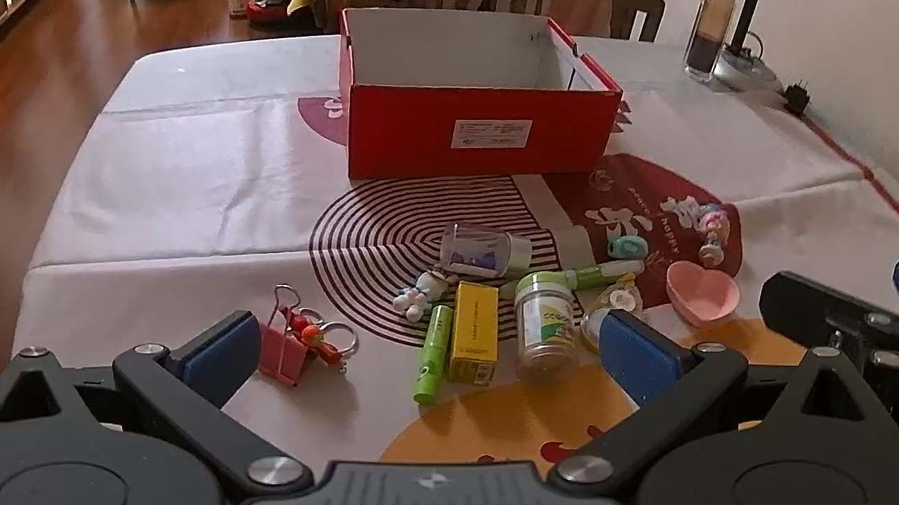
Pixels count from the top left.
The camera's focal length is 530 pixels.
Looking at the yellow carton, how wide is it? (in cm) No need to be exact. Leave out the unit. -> 3
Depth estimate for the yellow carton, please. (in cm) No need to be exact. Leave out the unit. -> 35
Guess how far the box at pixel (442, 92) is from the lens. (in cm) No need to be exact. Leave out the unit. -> 48
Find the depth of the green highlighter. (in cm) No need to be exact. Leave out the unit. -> 37
